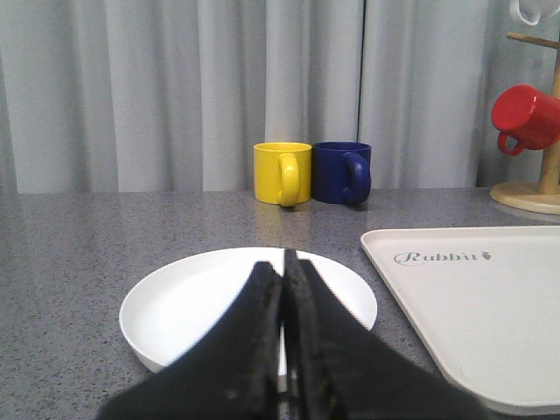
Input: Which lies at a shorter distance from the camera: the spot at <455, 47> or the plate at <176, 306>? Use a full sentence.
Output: The nearer to the camera, of the spot at <455, 47> and the plate at <176, 306>, is the plate at <176, 306>.
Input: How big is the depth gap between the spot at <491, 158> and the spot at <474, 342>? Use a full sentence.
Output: From the viewpoint, the spot at <491, 158> is farther than the spot at <474, 342> by approximately 42.8 centimetres.
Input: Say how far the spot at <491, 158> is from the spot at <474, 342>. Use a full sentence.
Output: The vector from the spot at <491, 158> to the spot at <474, 342> has a length of 50.6 centimetres.
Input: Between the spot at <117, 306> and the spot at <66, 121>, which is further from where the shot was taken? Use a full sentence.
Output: Of the spot at <66, 121> and the spot at <117, 306>, the one with the larger depth is the spot at <66, 121>.
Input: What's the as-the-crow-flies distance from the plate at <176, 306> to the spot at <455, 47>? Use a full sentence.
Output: As the crow flies, the plate at <176, 306> to the spot at <455, 47> is 57.0 centimetres.
